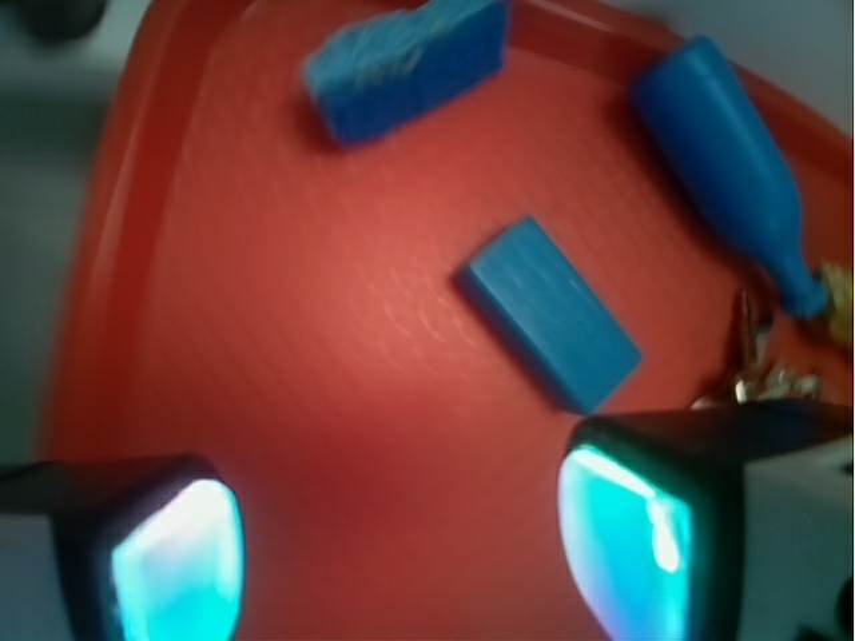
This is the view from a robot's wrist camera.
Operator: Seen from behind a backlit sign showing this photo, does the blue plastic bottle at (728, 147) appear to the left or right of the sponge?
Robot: left
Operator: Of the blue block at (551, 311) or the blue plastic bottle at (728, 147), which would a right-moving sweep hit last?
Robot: the blue plastic bottle
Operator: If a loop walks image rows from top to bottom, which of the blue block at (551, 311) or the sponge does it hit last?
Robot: the blue block
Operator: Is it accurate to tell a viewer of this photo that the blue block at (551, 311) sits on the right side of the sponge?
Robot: yes
